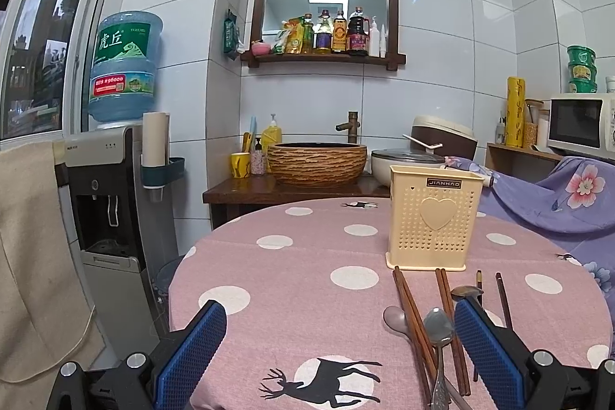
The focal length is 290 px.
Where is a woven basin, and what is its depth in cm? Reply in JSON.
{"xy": [309, 165], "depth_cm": 93.1}
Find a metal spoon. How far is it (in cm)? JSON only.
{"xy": [394, 315], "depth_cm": 30.8}
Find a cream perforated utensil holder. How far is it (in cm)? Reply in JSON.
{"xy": [435, 202], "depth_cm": 39.9}
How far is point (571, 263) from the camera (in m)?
0.434
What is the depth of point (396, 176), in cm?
39.4
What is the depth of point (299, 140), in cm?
131.7
